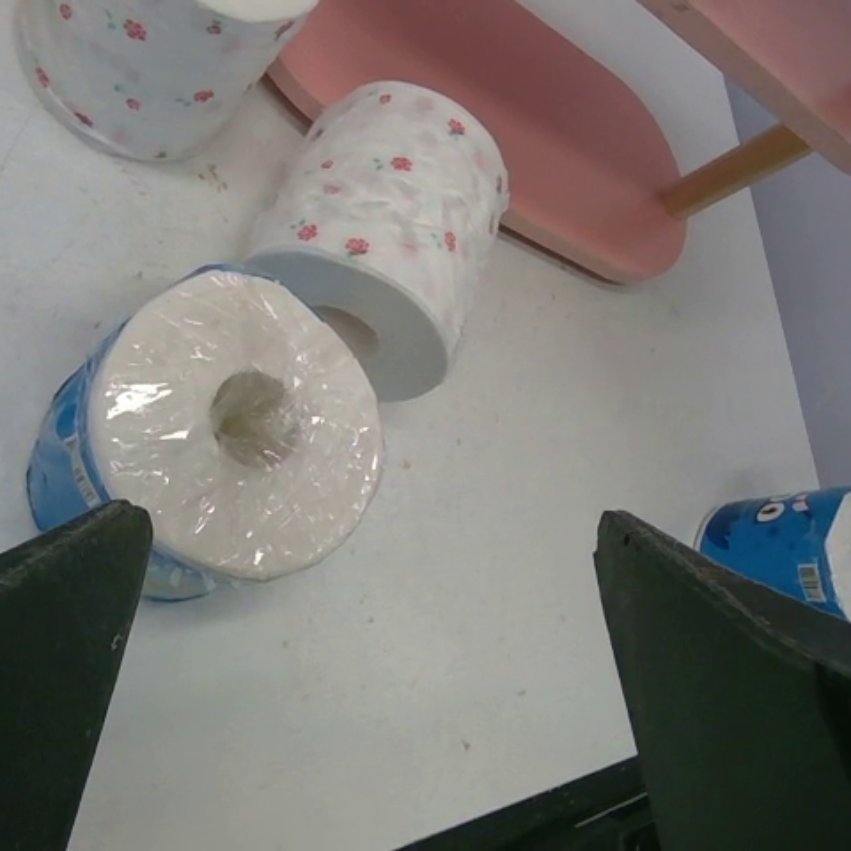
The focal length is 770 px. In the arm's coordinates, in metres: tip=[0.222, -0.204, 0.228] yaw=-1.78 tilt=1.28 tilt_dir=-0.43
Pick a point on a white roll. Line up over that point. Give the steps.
White roll: pixel (140, 66)
Spot straight below the gripper: (69, 606)
Gap right in the image ≈ -0.020 m (measured in the arm's xy plane; from this camera angle, the point appears right of the landing spot)
Gap up in the image ≈ 0.214 m
Image right, in the arm's axes = (cos(yaw), sin(yaw)) = (cos(-1.78), sin(-1.78)) = (-0.208, -0.978)
Image up, in the arm's axes = (-sin(yaw), cos(yaw)) = (0.978, -0.208)
Move = gap right × image right + gap up × image up = -0.020 × (-0.208, -0.978) + 0.214 × (0.978, -0.208) = (0.213, -0.025) m
New position = tip + move = (0.222, -0.204) + (0.213, -0.025) = (0.435, -0.229) m
Distance to move = √(0.213² + (-0.025)²) = 0.214 m
Lined up before the move (within 0.02 m)? 0.214 ≥ 0.02, so no
